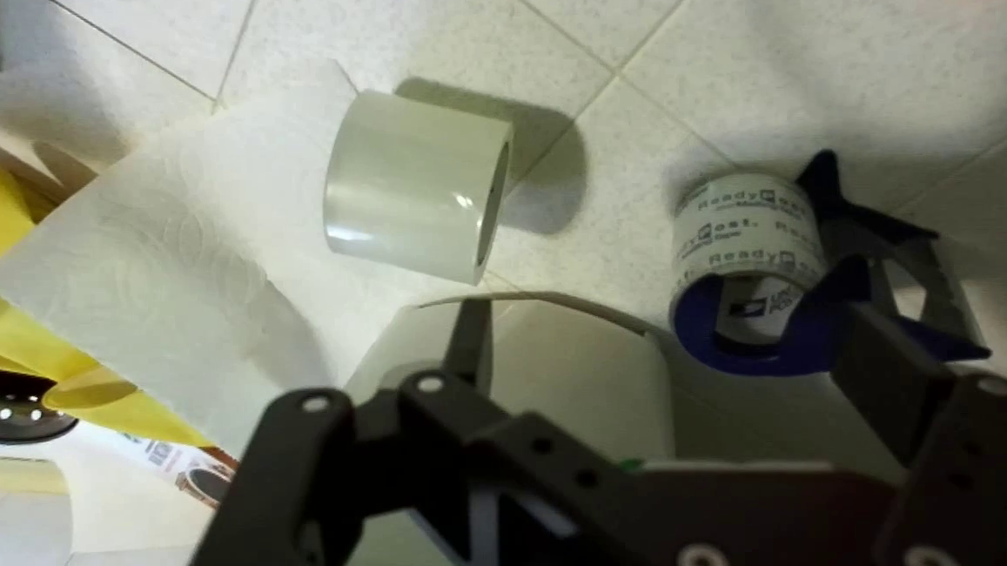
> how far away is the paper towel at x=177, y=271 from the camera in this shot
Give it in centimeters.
approximately 28.3 cm
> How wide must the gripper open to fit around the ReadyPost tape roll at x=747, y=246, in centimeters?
approximately 4.4 cm
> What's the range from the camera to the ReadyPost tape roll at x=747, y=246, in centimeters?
approximately 19.8 cm
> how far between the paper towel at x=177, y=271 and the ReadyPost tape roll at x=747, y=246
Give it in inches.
approximately 9.5 in
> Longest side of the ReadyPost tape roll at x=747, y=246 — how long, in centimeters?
approximately 6.9 cm
